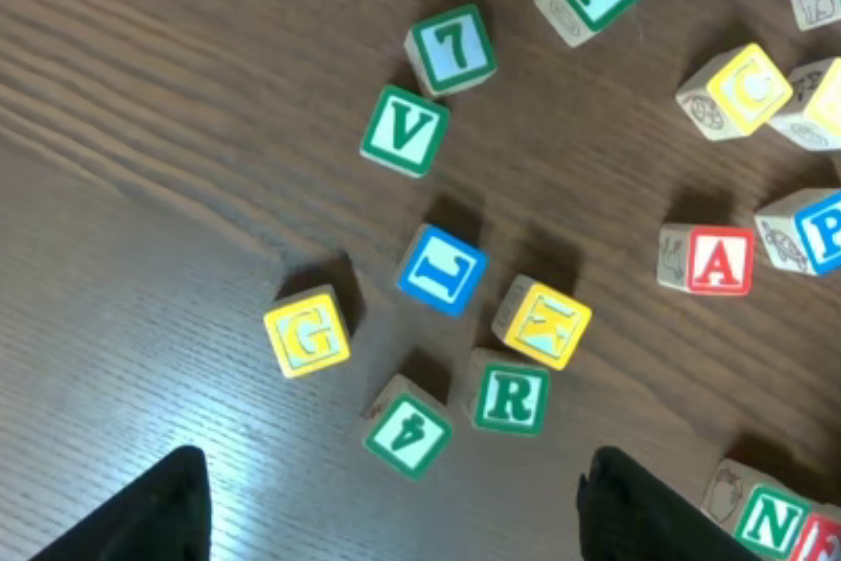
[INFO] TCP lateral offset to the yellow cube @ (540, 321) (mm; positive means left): -66
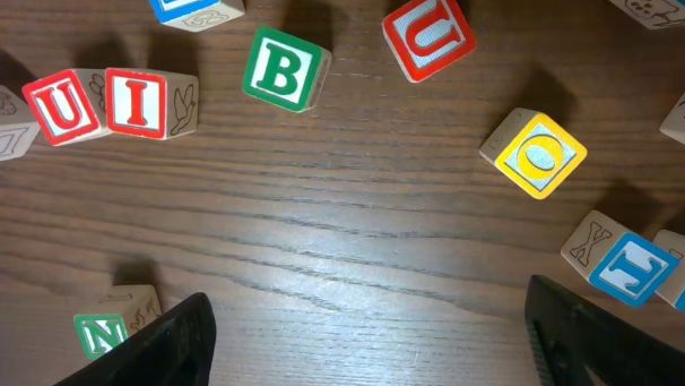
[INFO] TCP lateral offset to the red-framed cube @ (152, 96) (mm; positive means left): 94
